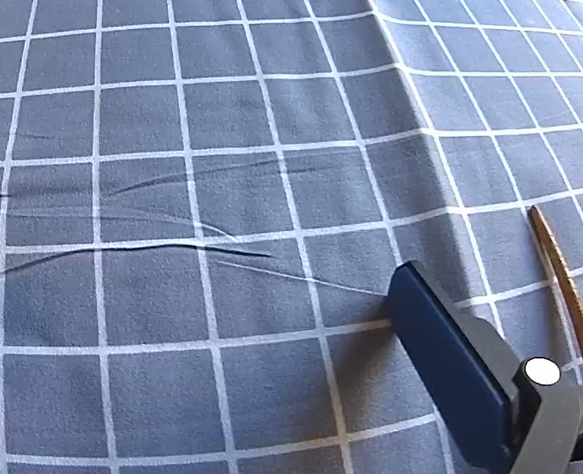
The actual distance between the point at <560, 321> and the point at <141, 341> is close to 12cm.
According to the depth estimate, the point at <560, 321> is 13cm from the camera.
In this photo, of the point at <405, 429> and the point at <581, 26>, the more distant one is the point at <581, 26>.
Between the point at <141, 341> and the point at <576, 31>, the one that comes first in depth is the point at <141, 341>.
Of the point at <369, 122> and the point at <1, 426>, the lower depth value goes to the point at <1, 426>.
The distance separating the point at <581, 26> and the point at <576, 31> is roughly 1cm.
